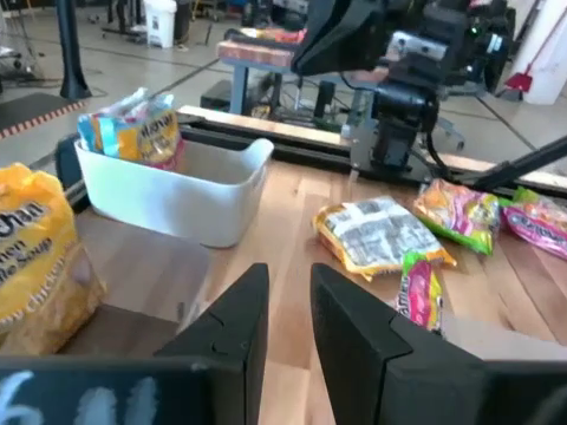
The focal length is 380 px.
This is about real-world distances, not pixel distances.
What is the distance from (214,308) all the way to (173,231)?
347mm

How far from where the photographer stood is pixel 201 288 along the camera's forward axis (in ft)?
1.152

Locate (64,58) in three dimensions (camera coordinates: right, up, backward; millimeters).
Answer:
(-1841, 1296, -3088)

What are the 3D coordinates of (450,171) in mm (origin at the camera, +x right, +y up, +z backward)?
(270, 66, -637)

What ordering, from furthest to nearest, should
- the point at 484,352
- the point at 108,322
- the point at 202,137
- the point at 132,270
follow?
the point at 202,137, the point at 132,270, the point at 108,322, the point at 484,352

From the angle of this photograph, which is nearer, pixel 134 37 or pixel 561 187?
pixel 561 187

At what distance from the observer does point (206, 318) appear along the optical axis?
0.070m

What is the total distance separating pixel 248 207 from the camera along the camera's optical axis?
1.346 ft

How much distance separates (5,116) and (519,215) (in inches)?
129.21

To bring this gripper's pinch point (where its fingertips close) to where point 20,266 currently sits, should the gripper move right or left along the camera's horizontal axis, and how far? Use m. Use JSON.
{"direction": "left", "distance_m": 0.169}

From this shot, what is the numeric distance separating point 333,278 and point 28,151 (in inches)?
108.85

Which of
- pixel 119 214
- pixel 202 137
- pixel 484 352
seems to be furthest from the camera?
pixel 202 137

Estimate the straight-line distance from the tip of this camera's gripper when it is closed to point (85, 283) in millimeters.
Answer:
234

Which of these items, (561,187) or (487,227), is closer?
(487,227)

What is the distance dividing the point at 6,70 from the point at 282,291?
4.172 m

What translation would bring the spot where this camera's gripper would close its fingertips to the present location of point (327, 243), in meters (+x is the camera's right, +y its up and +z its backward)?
(0.044, -0.014, -0.306)

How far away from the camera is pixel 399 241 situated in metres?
0.421

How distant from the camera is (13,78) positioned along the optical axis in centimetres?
331.1

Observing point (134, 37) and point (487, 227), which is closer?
point (487, 227)

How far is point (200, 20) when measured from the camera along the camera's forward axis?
20.240 ft

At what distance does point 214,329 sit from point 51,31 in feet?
18.796

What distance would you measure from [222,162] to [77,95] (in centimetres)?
334.1

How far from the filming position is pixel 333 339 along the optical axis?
0.275ft

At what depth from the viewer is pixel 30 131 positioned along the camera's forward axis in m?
2.525

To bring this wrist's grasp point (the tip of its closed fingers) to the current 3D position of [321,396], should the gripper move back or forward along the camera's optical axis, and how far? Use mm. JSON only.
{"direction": "forward", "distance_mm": 169}

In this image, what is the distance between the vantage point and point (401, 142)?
0.584 metres

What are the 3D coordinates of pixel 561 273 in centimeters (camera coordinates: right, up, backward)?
(32.8, -7.2, -46.8)
